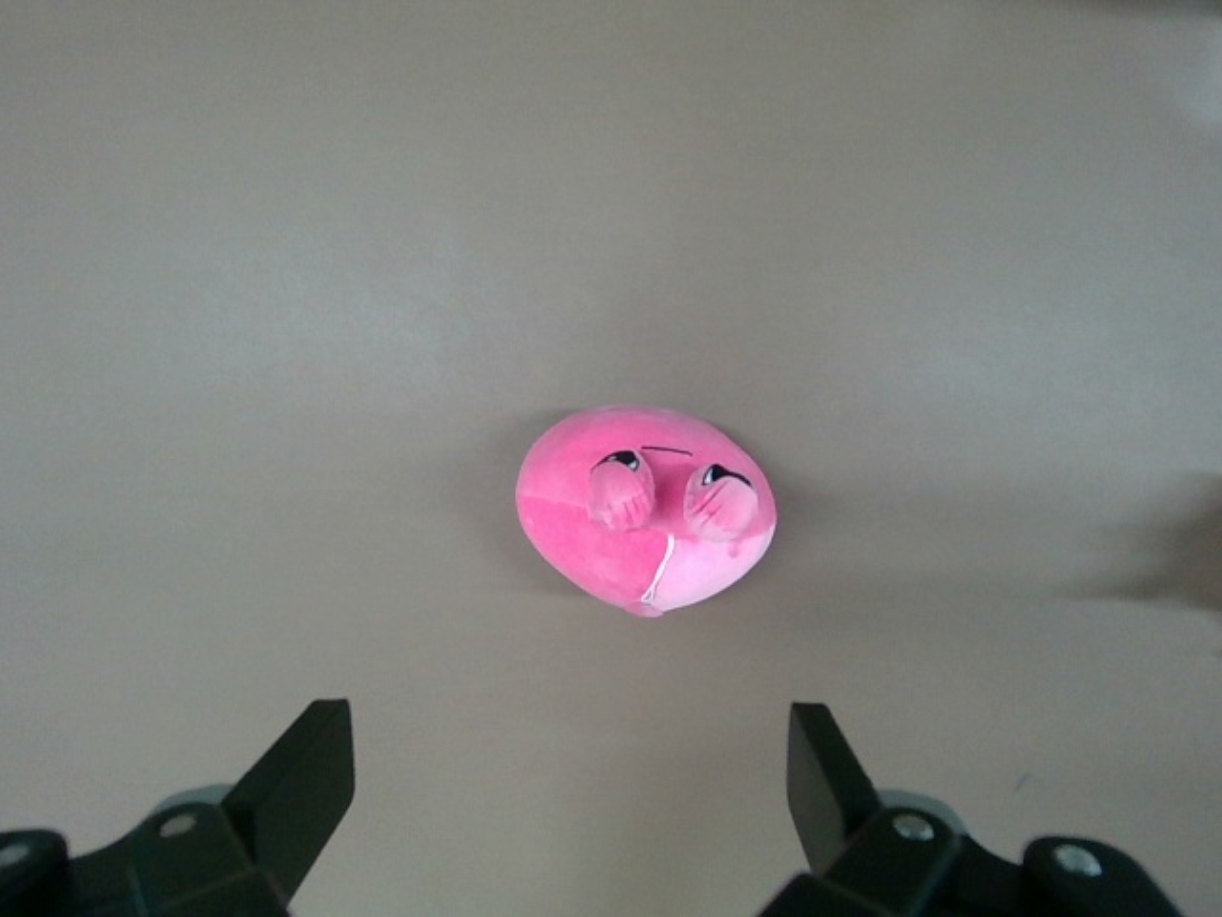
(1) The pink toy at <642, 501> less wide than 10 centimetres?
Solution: No
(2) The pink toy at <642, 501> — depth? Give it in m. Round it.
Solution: Approx. 0.44 metres
